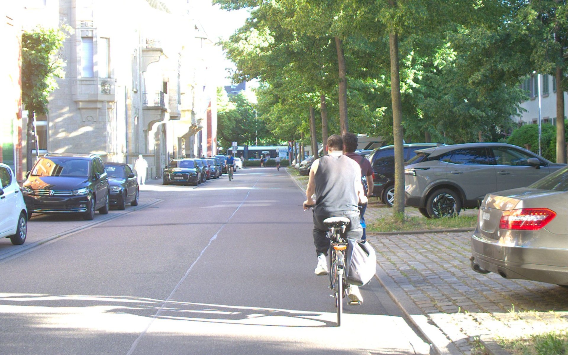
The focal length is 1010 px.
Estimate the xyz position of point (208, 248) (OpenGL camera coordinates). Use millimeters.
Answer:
(-1169, -1175, -16105)

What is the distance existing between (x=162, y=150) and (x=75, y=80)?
53.0 ft

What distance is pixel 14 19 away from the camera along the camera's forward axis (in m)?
31.2

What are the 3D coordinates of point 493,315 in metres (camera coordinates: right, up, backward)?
(1.94, -1.29, -9.33)

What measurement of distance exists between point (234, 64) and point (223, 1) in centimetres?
195

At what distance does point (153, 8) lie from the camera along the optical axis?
63004 mm

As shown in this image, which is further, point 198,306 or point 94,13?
point 94,13

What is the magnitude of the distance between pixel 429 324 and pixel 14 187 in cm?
1010

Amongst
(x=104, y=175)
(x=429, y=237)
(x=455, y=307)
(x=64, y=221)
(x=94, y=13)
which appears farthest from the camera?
(x=94, y=13)

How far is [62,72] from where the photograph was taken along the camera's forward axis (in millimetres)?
41072

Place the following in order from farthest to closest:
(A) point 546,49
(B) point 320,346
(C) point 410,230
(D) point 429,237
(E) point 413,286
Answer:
(A) point 546,49, (C) point 410,230, (D) point 429,237, (E) point 413,286, (B) point 320,346

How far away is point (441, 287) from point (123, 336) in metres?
4.01

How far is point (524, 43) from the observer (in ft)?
94.6

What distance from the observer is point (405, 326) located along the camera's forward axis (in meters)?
9.11

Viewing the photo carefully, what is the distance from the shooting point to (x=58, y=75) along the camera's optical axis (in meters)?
40.1

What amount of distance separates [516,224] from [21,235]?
35.3 ft

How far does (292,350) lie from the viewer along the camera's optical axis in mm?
7930

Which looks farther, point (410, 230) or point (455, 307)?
point (410, 230)

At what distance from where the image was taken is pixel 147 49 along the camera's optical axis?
60392 millimetres

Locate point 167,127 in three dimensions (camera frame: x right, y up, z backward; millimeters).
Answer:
(-7949, 3208, -70424)

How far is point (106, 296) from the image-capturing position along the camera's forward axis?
11.2 meters

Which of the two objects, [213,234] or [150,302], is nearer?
[150,302]

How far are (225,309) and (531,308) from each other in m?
2.94
